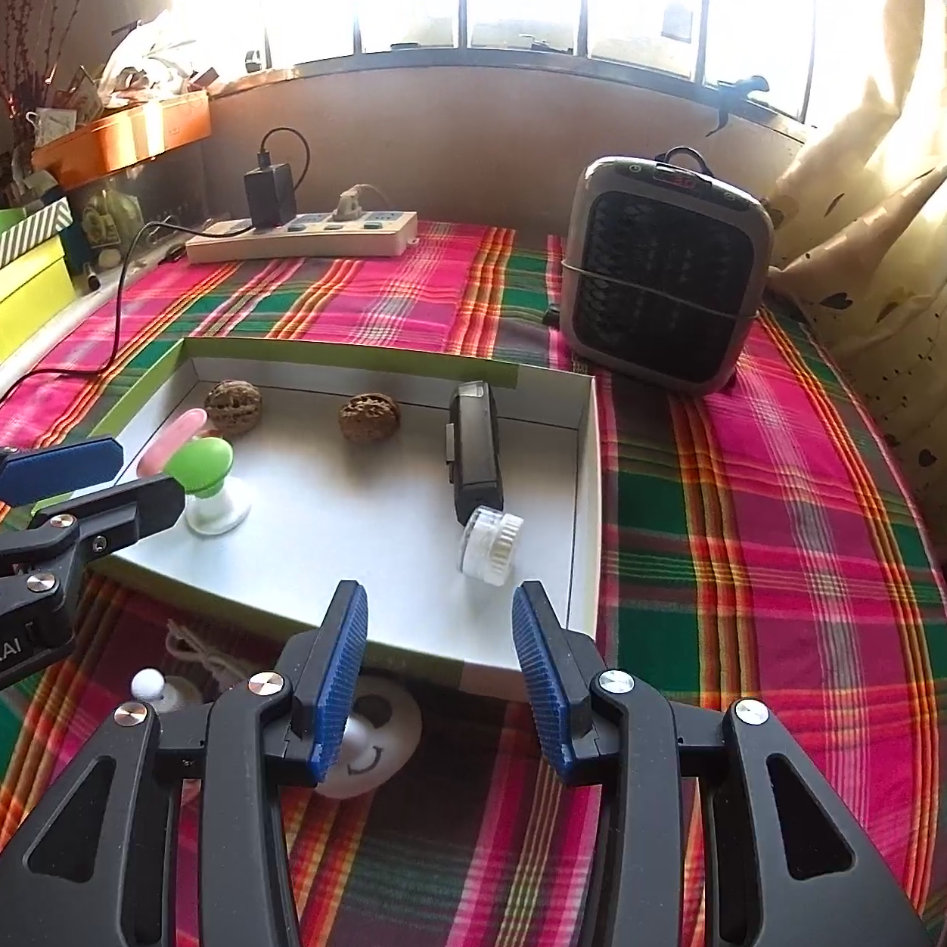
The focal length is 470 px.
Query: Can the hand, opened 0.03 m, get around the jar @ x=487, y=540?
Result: Yes
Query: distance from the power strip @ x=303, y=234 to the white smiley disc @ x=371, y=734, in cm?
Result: Somewhere around 43.0 cm.
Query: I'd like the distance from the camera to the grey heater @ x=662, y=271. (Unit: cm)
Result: The grey heater @ x=662, y=271 sits about 21.2 cm away.
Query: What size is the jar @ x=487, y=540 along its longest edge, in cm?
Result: Best guess, 2.6 cm.
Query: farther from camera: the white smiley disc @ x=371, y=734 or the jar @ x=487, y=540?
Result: It's the jar.
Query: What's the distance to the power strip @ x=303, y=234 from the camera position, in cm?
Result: It's 39.7 cm away.
